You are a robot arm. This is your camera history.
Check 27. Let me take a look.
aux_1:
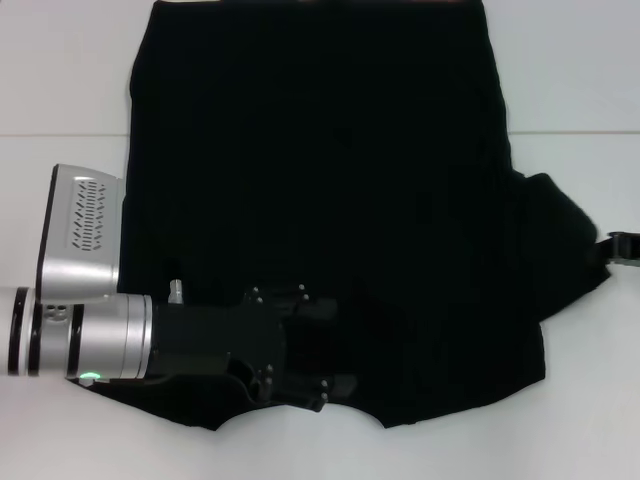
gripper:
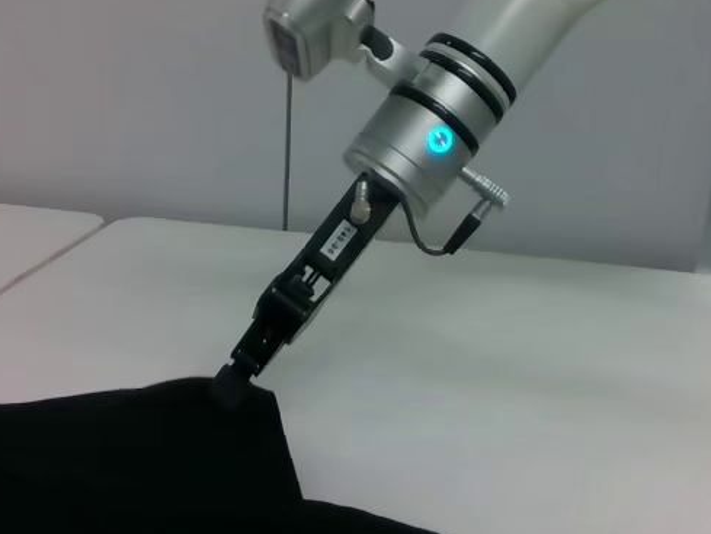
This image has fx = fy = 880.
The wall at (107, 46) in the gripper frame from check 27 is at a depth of 0.812 m.
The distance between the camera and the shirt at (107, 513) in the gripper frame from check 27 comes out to 0.394 m.
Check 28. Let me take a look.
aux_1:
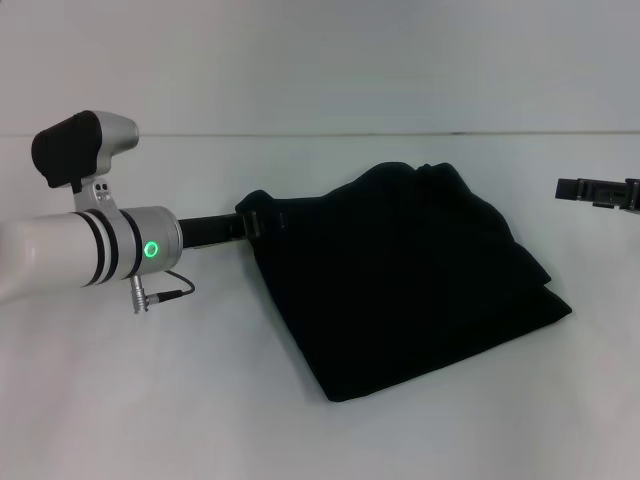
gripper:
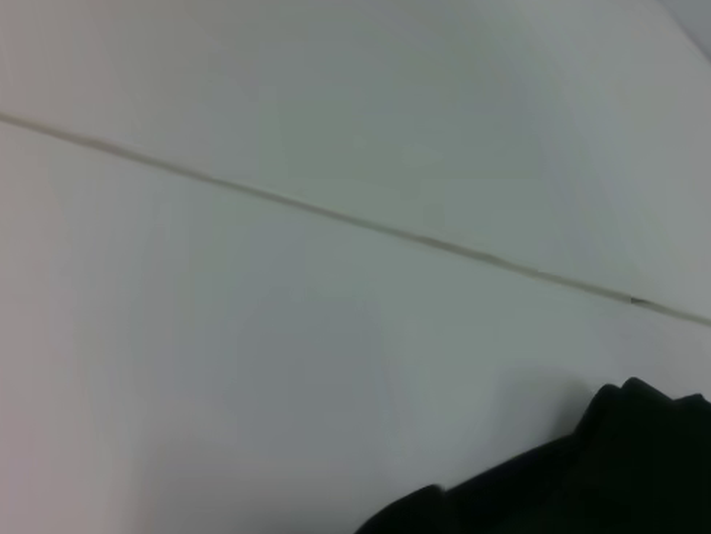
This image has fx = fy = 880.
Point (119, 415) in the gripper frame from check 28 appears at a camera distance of 0.213 m.
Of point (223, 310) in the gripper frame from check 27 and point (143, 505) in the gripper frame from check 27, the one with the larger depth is point (223, 310) in the gripper frame from check 27.
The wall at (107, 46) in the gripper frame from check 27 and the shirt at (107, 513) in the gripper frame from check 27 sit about 0.535 m from each other.
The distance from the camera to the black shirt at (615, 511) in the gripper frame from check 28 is 0.289 m.
